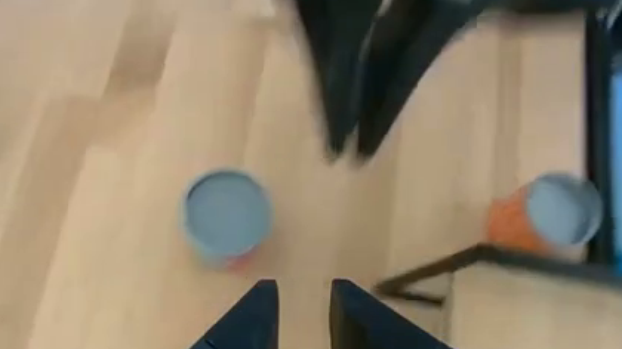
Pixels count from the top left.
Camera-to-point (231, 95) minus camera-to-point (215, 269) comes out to sixty millimetres.
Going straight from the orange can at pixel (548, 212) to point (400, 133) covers one hundred forty-five millimetres.
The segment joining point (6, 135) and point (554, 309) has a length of four hundred forty-four millimetres.
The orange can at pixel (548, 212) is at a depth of four hundred nineteen millimetres.
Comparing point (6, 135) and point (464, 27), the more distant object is point (6, 135).
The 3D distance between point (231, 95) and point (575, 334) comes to three hundred thirty-two millimetres.
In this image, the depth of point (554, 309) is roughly two hundred eighty-seven millimetres.
